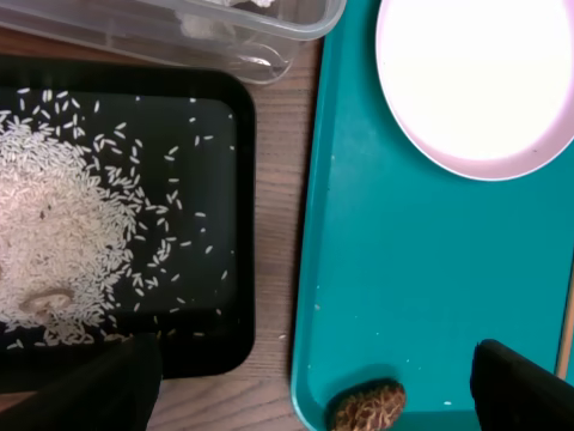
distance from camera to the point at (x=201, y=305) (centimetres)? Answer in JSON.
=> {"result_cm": 27.8}
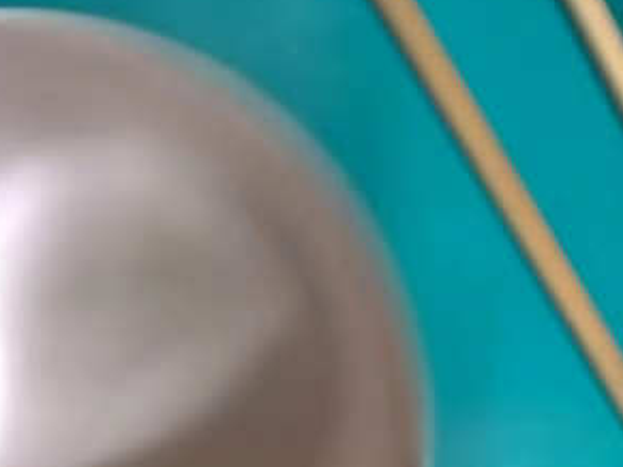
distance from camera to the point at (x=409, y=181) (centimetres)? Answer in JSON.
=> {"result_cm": 16.2}
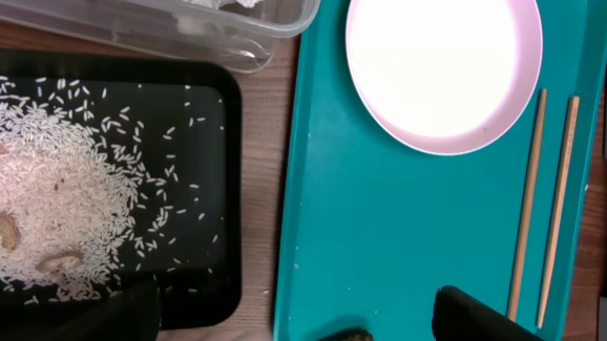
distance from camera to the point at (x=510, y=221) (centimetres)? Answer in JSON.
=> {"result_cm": 34.2}
